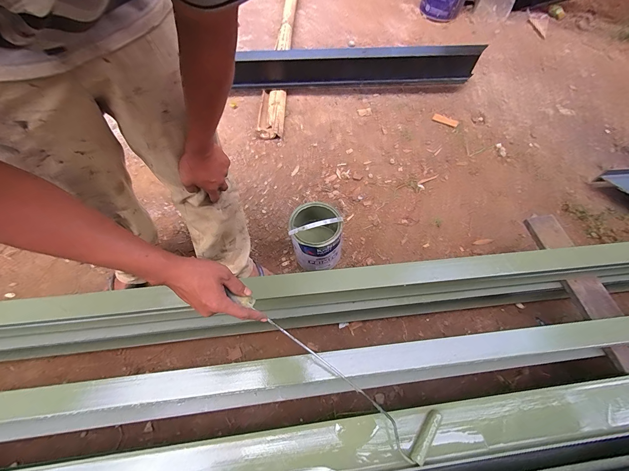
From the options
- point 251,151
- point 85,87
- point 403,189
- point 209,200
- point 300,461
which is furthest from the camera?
point 251,151

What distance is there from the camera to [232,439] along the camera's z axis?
22.50 inches

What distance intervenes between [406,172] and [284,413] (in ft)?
3.383

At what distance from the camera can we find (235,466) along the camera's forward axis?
1.791 ft

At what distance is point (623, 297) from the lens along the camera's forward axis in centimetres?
100.2

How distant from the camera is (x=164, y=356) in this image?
2.882 ft

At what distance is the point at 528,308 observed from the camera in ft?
3.214

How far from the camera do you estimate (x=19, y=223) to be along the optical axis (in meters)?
0.328

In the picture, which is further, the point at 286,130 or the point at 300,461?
the point at 286,130

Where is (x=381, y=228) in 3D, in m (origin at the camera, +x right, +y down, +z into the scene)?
(0.259, -0.026, 1.097)

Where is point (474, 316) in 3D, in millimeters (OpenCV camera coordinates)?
(542, 275, 955)

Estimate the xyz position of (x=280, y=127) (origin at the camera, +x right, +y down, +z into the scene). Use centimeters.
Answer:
(-16.3, -51.1, 133.7)

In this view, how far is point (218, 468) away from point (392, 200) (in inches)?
39.01

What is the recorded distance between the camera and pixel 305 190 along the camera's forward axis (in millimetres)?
1188

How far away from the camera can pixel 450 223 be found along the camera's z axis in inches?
44.66

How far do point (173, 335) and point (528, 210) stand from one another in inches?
54.49

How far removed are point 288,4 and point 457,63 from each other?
1158mm

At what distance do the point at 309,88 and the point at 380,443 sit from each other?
1489 millimetres

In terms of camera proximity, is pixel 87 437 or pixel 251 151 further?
pixel 251 151

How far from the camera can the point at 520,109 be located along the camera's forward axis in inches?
57.42

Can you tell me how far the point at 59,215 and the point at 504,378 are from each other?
3.719ft

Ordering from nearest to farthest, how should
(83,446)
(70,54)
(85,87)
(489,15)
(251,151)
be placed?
(70,54), (85,87), (83,446), (251,151), (489,15)

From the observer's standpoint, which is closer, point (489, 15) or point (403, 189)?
point (403, 189)
